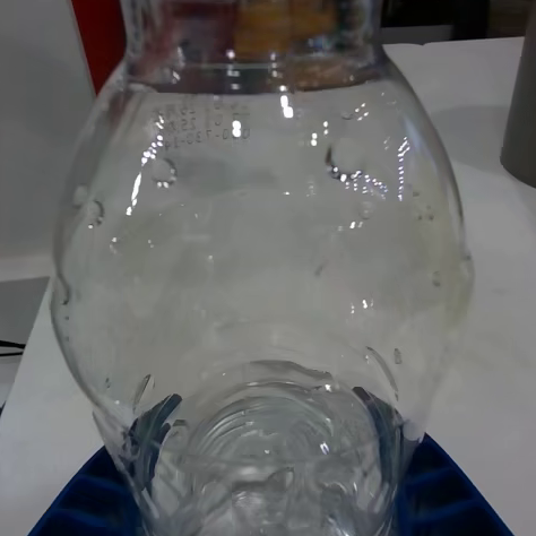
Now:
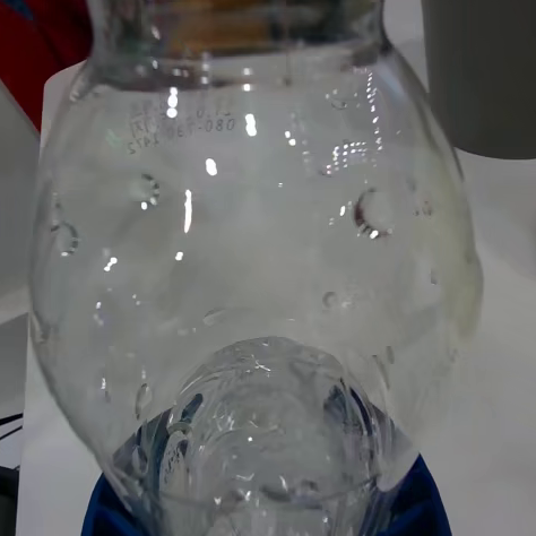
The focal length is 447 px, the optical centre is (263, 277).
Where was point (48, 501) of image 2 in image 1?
[57, 369]
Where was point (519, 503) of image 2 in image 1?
out of view
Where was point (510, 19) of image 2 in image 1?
out of view
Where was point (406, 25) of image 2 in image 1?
[477, 95]
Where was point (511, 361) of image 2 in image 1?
out of view
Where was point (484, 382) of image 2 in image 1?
out of view
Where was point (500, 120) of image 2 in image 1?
out of view
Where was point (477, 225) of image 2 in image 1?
out of view
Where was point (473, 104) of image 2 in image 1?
out of view
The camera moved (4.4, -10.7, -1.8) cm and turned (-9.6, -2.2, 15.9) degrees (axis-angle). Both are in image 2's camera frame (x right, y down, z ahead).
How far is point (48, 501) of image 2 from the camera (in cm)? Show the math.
Match in image 1: (57, 369)
Lens distortion: small
Without the rotation = (57, 369) rotated by (9.6, 2.2, -15.9) degrees = (104, 341)
Parallax in y = 341 − 501 = -160 px
Pixels from centre = 341 − 277 = 64 px
Depth = (focal length × move down − pixels from centre × move ahead) / parallax = (447 × (-10.7) − 64 × (-1.8)) / (-160) = (-4782.9 − (-115.2)) / (-160) = -4667.7 / (-160) = 29.2 cm
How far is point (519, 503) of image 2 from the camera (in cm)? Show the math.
Match in image 1: out of view, so can't triangulate
Depth ≈ 22.5 cm
